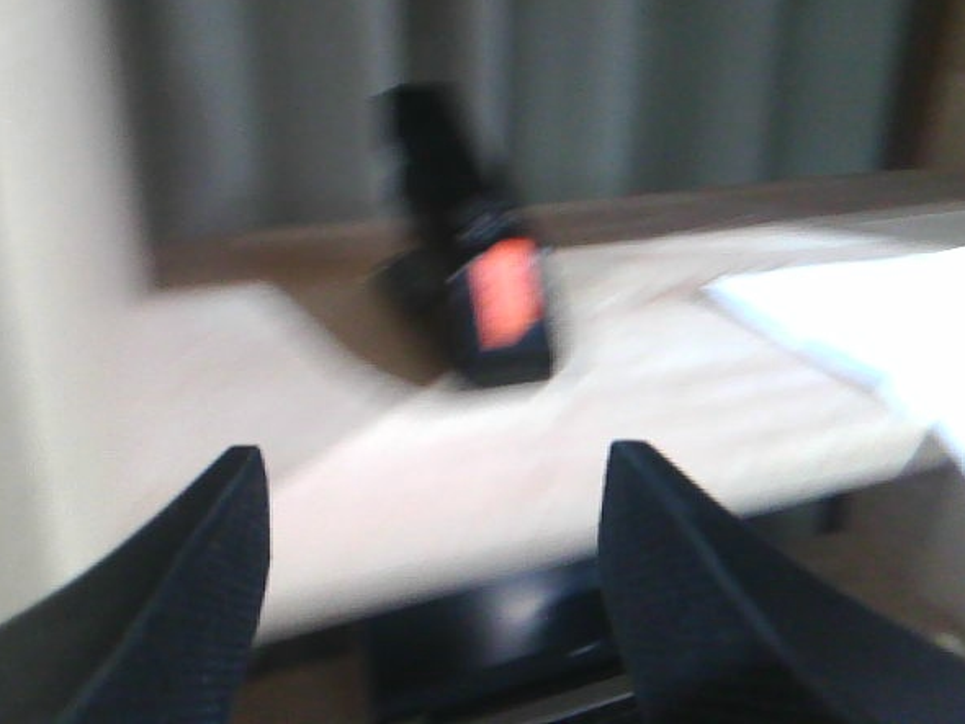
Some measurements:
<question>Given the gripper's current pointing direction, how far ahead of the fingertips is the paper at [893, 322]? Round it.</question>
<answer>Approx. 22 centimetres.</answer>
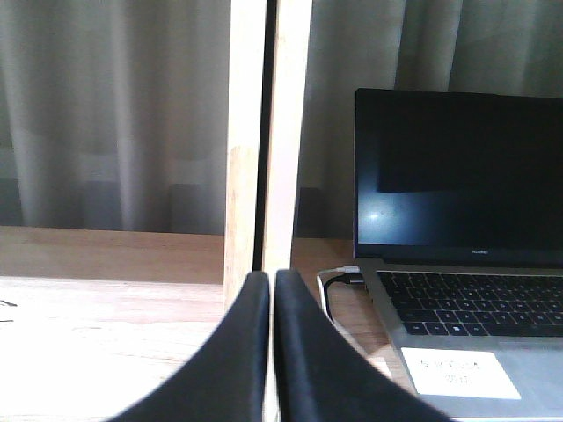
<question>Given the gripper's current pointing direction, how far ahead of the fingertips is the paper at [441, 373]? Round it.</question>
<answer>Approx. 17 centimetres.</answer>
